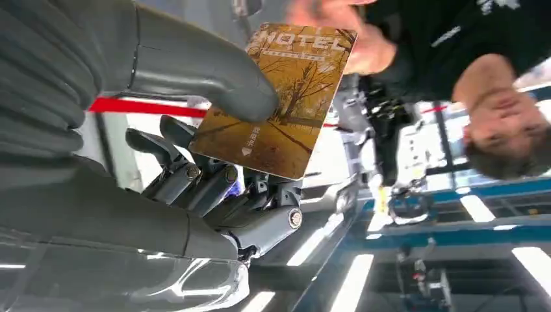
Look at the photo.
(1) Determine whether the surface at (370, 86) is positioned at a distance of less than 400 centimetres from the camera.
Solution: Yes.
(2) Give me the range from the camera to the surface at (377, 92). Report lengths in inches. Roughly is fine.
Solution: 73 inches.
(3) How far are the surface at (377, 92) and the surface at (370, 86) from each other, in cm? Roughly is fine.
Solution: 6 centimetres.
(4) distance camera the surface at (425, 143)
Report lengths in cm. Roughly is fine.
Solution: 189 centimetres.
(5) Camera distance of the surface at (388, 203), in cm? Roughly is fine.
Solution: 192 centimetres.
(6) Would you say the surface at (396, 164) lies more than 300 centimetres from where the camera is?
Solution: No.
